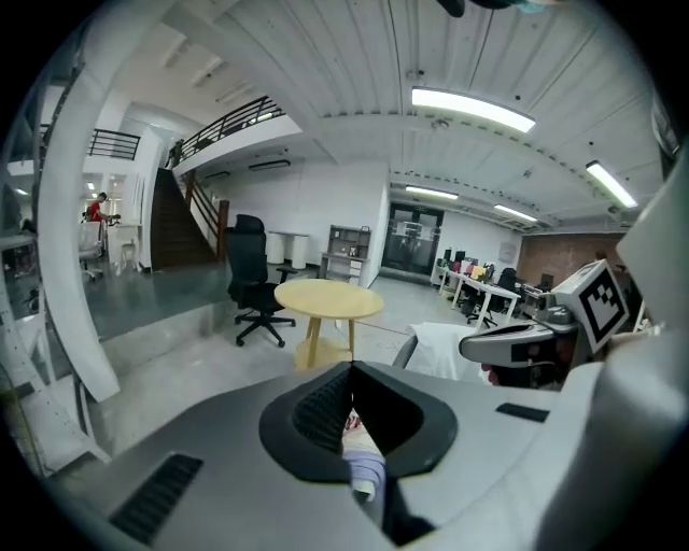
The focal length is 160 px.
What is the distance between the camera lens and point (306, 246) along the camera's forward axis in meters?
3.298

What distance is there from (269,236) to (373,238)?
226.6cm

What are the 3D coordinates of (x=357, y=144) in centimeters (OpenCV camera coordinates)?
(19.0, -248.1, 248.1)

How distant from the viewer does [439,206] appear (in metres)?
4.186

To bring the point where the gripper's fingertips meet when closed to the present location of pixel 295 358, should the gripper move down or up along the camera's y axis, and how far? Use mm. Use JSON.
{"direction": "down", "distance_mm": 441}

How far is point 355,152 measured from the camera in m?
2.770

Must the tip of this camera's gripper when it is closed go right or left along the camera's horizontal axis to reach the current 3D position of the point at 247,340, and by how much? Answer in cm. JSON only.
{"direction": "left", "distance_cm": 95.1}

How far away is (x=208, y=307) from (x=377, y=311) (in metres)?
1.542

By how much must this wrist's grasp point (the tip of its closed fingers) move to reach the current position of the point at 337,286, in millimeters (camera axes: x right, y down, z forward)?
(-73, -7, 945)

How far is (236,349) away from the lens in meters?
1.191

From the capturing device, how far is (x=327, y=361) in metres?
0.955

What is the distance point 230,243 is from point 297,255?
2.064 meters

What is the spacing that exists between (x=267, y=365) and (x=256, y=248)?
108.8cm

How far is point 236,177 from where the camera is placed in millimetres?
3809

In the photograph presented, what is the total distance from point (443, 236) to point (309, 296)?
511.0 centimetres

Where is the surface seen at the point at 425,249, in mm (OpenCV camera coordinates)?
(2620, -1027, 5107)

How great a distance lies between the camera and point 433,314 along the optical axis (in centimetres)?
267.4

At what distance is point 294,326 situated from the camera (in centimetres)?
173.7

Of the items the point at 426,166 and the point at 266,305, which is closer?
the point at 266,305

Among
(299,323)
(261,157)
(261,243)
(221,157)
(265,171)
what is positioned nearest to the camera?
(261,243)

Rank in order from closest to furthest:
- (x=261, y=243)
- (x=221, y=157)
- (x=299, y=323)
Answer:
(x=261, y=243)
(x=299, y=323)
(x=221, y=157)

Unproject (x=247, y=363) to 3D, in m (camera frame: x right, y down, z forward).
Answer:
(-0.790, 0.659, 1.081)

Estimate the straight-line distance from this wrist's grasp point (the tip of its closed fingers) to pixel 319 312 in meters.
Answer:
0.541

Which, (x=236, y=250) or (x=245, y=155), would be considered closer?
(x=236, y=250)

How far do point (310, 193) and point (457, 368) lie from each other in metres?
3.867

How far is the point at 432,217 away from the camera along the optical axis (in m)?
4.853

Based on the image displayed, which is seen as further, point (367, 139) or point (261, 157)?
point (261, 157)
